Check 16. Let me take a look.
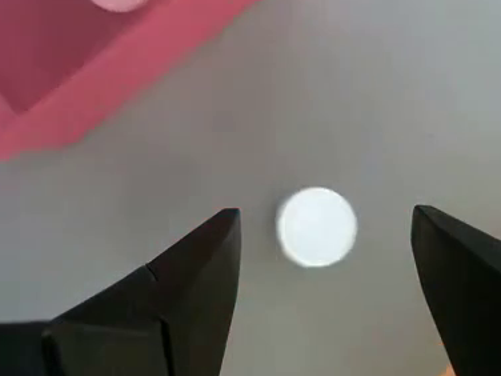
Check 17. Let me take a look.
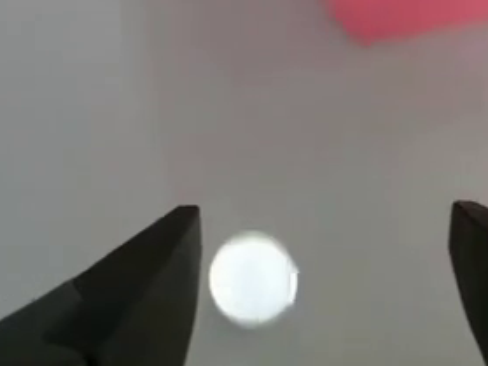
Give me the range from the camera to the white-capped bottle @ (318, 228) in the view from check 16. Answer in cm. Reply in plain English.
About 20.3 centimetres from the camera.
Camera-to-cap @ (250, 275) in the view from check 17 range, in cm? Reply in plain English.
Close to 17.1 centimetres.
